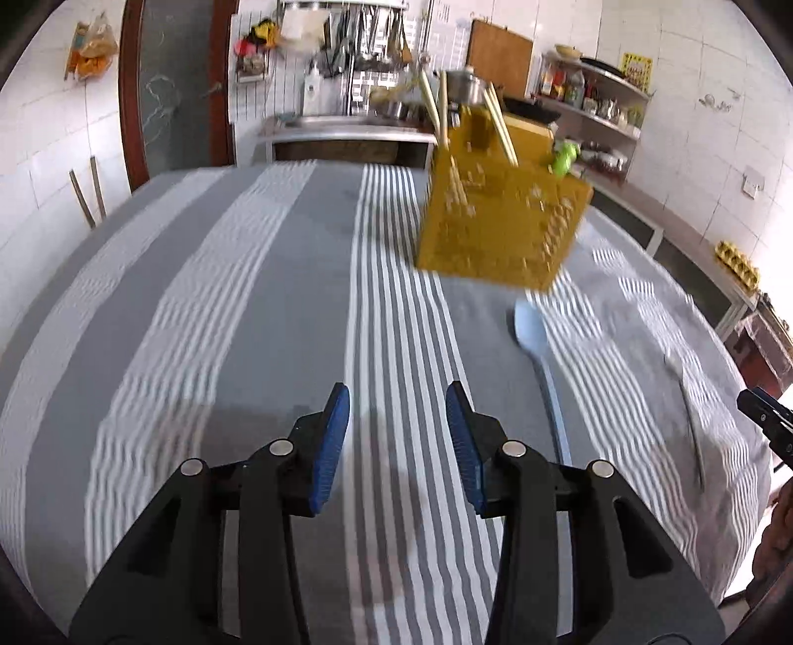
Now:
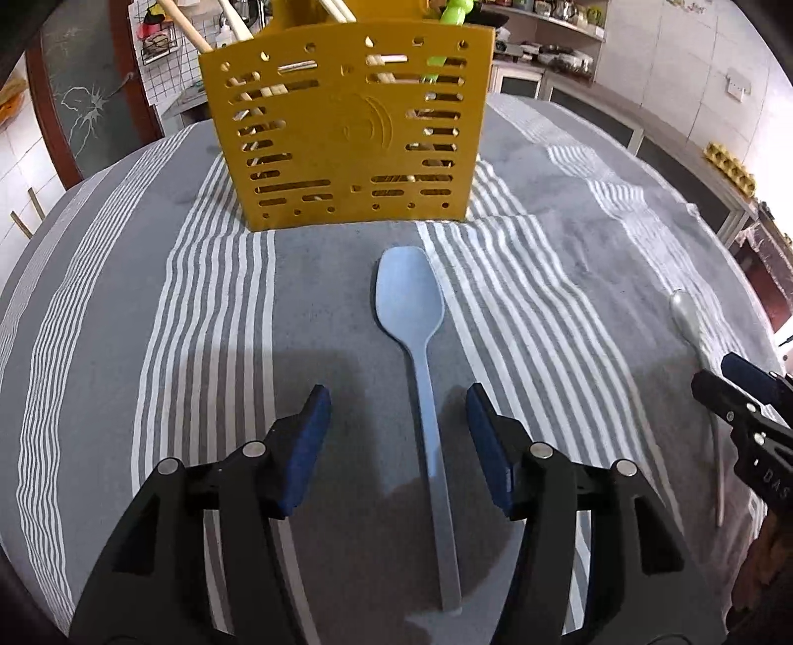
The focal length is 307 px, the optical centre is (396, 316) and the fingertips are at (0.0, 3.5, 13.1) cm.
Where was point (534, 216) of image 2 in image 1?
[585, 297]
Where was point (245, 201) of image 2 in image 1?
[423, 249]
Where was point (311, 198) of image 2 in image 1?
[465, 258]
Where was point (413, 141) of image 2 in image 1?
[536, 241]
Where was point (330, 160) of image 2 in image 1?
[489, 240]
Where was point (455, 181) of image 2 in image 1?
[549, 269]
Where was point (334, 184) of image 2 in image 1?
[485, 254]
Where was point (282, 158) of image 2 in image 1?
[461, 230]
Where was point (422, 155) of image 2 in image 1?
[537, 250]
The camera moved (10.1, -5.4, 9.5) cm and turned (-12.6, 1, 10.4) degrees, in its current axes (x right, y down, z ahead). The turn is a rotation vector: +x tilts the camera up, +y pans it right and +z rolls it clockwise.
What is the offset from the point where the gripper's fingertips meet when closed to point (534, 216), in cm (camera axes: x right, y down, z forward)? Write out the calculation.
In image 1: (585, 297)
Lens distortion: too large to triangulate
Estimated depth ≈ 19.7 cm
Right of the camera ≈ 10.0 cm
Down from the camera ≈ -7.2 cm
From the fingertips = (right, down, depth) - fingertips = (10.0, -7.2, 19.7) - (0.0, 3.5, 13.1) = (10.0, -10.7, 6.6) cm
Is that point where the fingertips would close? no
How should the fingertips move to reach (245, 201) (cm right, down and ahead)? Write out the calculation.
In image 1: (423, 249)
Lens distortion: too large to triangulate
Estimated depth ≈ 17.0 cm
Right of the camera ≈ -9.7 cm
Down from the camera ≈ -7.4 cm
From the fingertips = (right, down, depth) - fingertips = (-9.7, -7.4, 17.0) - (0.0, 3.5, 13.1) = (-9.7, -10.9, 3.9) cm
Is that point where the fingertips would close? no
